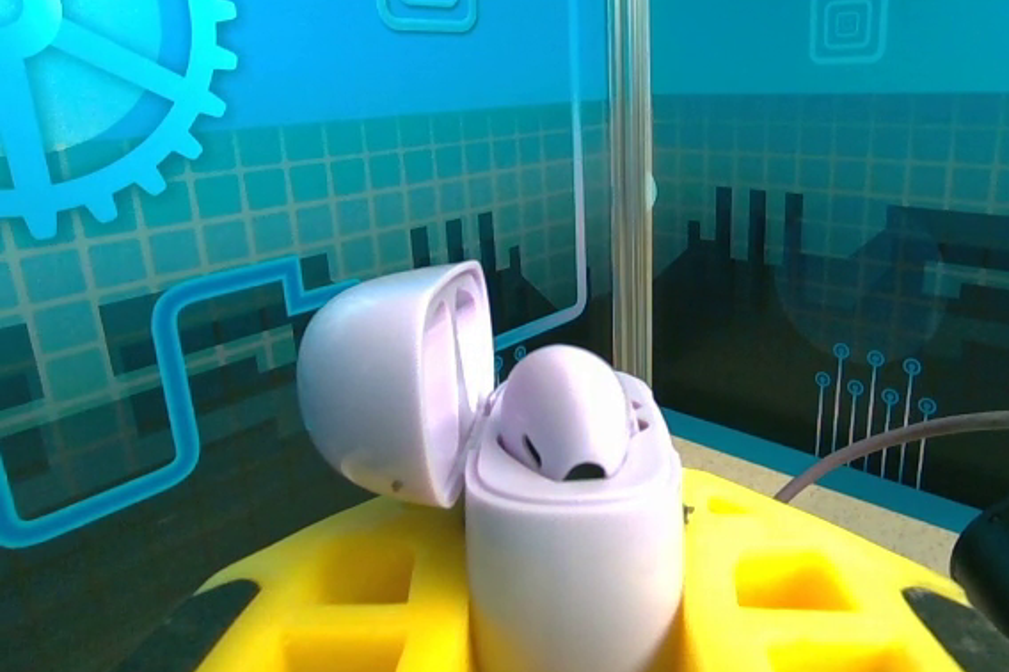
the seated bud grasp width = 0.5 inches
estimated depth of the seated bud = 2.4 inches
